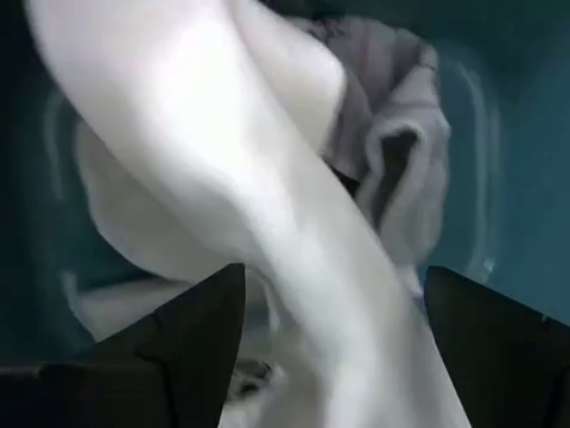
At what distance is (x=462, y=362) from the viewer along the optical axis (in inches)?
3.21

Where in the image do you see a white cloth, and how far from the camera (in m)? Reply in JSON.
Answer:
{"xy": [273, 202], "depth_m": 0.100}

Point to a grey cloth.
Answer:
[397,132]

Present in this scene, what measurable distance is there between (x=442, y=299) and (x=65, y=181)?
0.163m

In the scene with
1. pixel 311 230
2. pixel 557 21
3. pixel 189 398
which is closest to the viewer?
pixel 189 398

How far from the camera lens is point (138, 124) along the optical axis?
0.346 ft

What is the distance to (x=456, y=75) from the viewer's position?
20.5 cm

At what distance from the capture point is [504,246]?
8.06 inches

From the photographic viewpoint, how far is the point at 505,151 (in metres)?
0.210

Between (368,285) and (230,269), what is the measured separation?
0.123ft

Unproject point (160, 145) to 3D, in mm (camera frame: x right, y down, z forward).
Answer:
(-33, -18, 105)

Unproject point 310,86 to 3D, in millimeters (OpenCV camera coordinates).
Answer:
(8, -40, 122)

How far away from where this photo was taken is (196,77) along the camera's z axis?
0.341 feet

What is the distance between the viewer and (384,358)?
3.99 inches

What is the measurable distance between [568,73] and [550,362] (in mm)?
175

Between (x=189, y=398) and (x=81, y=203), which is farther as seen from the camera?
(x=81, y=203)

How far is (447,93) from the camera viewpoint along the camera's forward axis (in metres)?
0.207

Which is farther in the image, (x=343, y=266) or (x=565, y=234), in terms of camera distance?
(x=565, y=234)

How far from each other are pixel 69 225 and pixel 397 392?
0.153 m
